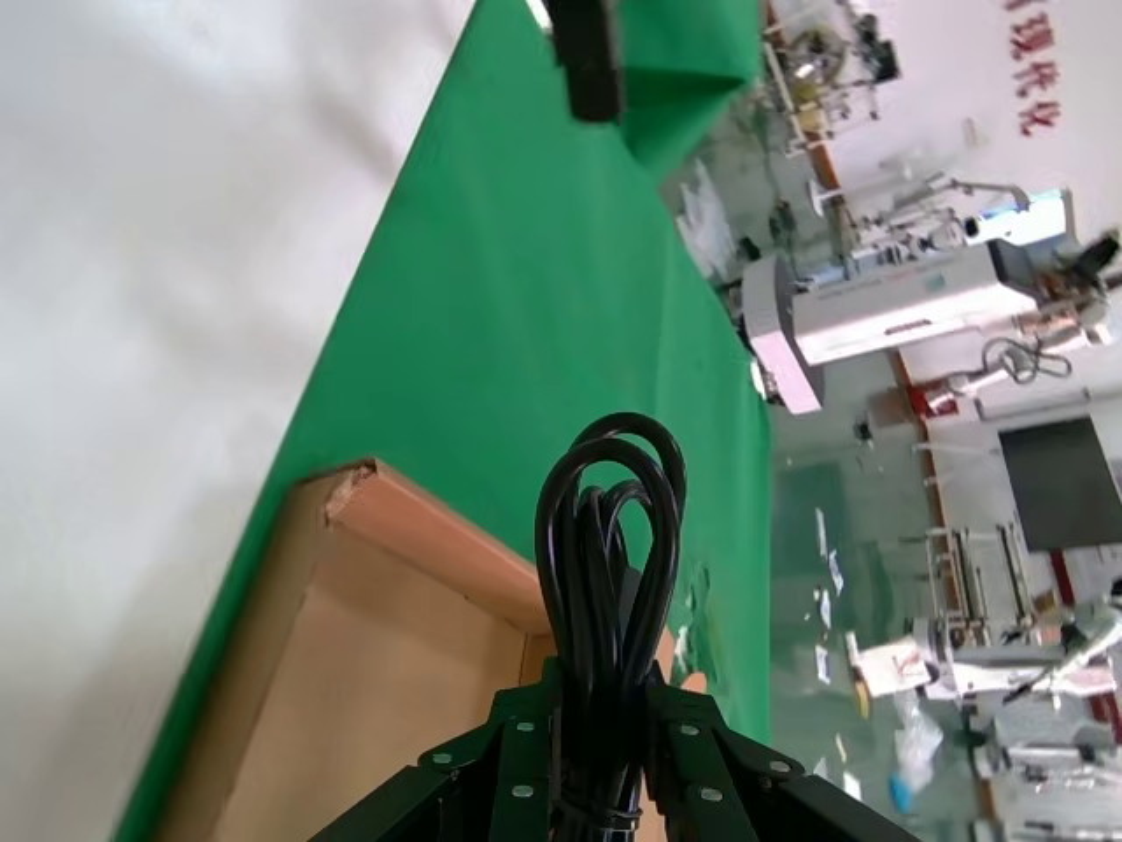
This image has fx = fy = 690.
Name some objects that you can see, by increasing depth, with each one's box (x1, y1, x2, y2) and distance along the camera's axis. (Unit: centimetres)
open cardboard box: [158, 461, 552, 842], 30.8 cm
white robot machine: [742, 237, 1122, 414], 287.7 cm
white plastic bag: [894, 689, 943, 795], 423.6 cm
black monitor: [999, 417, 1122, 551], 553.7 cm

